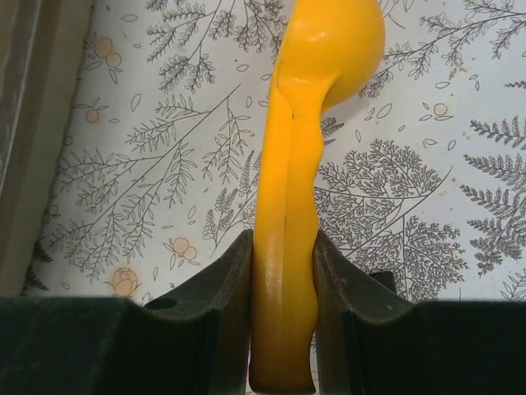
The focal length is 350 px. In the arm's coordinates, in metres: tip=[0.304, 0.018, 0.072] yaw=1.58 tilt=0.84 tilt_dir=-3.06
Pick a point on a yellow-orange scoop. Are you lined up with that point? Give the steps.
Yellow-orange scoop: at (333, 45)
Where the gripper would land if lowered vertically: (284, 239)
Error right in the picture ≈ 0.020 m
Error up in the picture ≈ 0.081 m
Picture right, in the arm's axes = (cos(yaw), sin(yaw)) = (cos(1.58), sin(1.58)) = (-0.009, 1.000)
Picture up, in the arm's axes = (-sin(yaw), cos(yaw)) = (-1.000, -0.009)
Move = error right * picture right + error up * picture up = 0.020 * (-0.009, 1.000) + 0.081 * (-1.000, -0.009) = (-0.081, 0.019) m
New position = tip + move = (0.304, 0.018) + (-0.081, 0.019) = (0.223, 0.037) m
Length of the move = sqrt((-0.081)^2 + 0.019^2) = 0.083 m
Lined up (within 0.02 m)? 0.083 >= 0.02, so no
